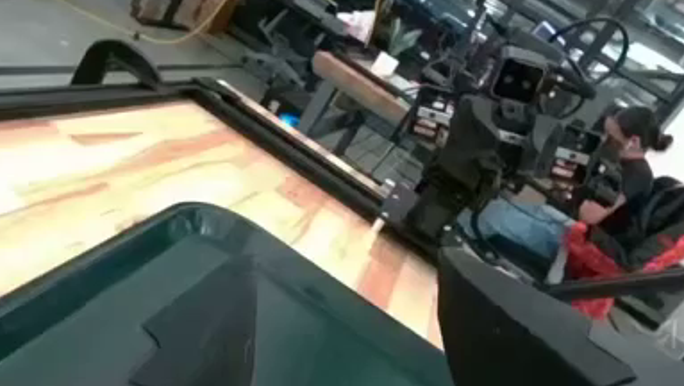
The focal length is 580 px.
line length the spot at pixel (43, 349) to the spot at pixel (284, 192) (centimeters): 41.6
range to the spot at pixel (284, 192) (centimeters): 69.3
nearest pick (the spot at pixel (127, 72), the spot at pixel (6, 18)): spot at pixel (127, 72)
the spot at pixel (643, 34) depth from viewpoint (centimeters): 452.6
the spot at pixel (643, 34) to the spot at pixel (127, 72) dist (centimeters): 472.4
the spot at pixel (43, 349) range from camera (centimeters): 29.5
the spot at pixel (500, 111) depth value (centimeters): 59.1
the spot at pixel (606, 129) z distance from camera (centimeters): 60.6
